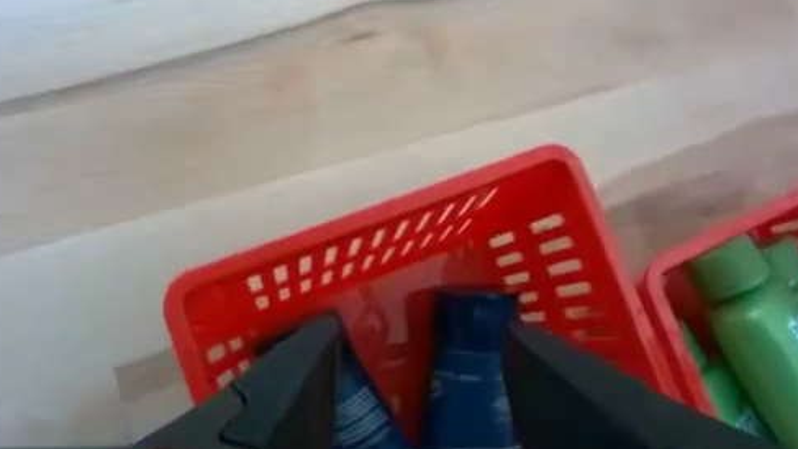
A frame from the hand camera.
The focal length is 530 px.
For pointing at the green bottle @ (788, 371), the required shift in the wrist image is down.
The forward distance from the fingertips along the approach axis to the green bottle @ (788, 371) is 2in.
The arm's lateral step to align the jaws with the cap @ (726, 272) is 4in right.
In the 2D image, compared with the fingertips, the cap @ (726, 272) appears higher.
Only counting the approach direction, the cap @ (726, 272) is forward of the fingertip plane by 3in.
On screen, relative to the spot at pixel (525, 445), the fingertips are higher.
